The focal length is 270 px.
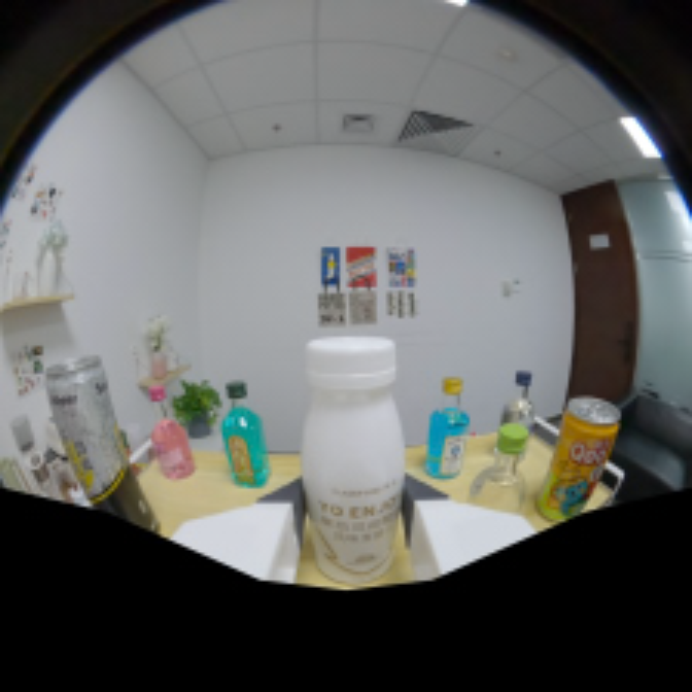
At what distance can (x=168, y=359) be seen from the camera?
126.0 cm

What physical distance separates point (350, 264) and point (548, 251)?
2008mm

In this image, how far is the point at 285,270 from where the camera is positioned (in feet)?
6.065

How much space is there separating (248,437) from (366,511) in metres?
0.143

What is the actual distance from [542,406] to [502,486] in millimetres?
2918

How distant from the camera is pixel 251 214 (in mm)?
1761

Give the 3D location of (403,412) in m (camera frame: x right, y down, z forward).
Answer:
(0.455, 0.516, 2.085)

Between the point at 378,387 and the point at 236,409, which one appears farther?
the point at 236,409

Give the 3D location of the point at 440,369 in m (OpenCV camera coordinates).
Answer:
(0.745, 0.169, 2.050)

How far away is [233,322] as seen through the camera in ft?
6.149

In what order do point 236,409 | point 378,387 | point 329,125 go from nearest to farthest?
point 378,387, point 236,409, point 329,125

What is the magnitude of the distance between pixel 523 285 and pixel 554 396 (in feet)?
4.229

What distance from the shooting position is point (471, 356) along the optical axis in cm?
205.6

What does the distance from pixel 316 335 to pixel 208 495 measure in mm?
1753

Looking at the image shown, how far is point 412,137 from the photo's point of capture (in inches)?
60.95

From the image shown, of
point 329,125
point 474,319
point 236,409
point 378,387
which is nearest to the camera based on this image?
point 378,387

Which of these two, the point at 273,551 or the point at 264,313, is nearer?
the point at 273,551

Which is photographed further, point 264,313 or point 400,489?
point 264,313

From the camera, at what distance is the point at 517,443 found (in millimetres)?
117

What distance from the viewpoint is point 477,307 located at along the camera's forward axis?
199.6cm

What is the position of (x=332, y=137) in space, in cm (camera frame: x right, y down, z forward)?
(-10.9, -162.9, 160.7)

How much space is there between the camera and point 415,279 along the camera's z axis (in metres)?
1.925

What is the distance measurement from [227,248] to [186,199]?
525 mm
